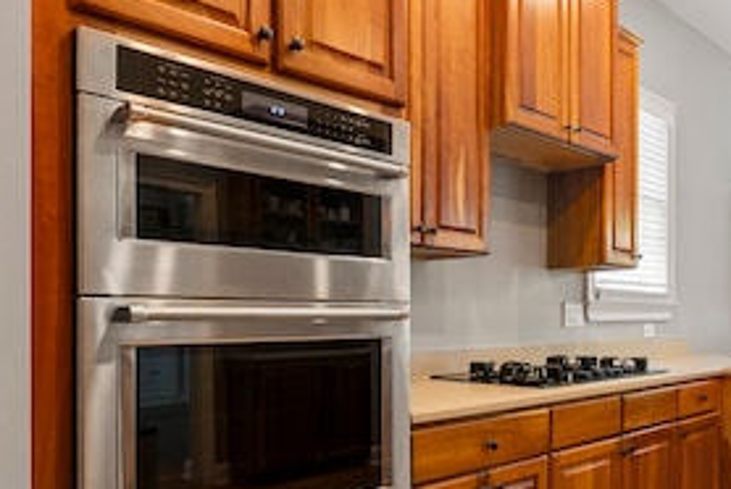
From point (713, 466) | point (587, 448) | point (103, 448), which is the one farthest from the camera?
point (713, 466)

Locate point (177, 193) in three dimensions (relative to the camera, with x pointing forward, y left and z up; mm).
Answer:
(1469, 334, 87)

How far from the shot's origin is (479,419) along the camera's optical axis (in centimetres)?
193

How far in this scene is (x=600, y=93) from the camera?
2860mm

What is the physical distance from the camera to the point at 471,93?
2468 millimetres

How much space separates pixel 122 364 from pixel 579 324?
8.06 ft

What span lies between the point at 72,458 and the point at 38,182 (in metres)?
0.48

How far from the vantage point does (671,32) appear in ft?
14.0

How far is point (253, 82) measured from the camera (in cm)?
160

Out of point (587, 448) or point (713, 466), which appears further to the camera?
point (713, 466)

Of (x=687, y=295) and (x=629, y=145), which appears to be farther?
(x=687, y=295)

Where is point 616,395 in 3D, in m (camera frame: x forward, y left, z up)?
(2.38, -0.91, -0.55)

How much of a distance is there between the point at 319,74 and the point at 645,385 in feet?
5.44

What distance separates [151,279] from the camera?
55.2 inches

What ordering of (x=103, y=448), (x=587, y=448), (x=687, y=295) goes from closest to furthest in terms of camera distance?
(x=103, y=448) → (x=587, y=448) → (x=687, y=295)

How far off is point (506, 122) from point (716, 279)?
2.80 meters

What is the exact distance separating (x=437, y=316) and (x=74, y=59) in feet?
5.46

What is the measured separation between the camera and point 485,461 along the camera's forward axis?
1931 mm

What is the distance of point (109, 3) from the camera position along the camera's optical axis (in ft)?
4.77

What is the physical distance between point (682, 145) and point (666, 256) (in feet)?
2.57

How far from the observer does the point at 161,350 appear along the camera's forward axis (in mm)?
1410

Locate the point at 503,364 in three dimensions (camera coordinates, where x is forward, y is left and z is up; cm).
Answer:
(281, -58, -50)

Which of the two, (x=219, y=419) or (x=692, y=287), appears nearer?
(x=219, y=419)
